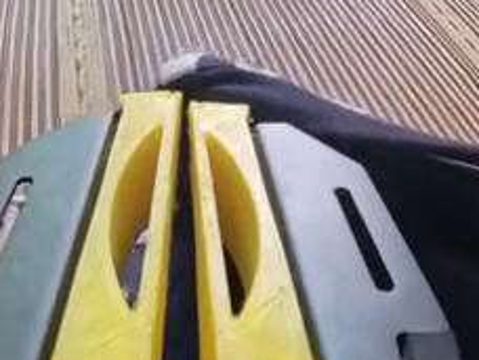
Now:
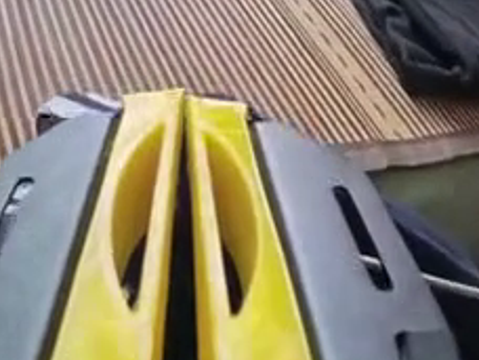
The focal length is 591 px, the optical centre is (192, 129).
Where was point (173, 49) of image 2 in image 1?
[347, 103]
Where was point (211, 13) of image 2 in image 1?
[385, 65]
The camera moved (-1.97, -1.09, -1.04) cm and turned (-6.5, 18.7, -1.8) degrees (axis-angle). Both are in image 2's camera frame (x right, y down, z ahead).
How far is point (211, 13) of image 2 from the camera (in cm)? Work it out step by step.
Same point in image 1: (385, 65)
Lens distortion: too large to triangulate
Depth by eye ≈ 74.6 cm
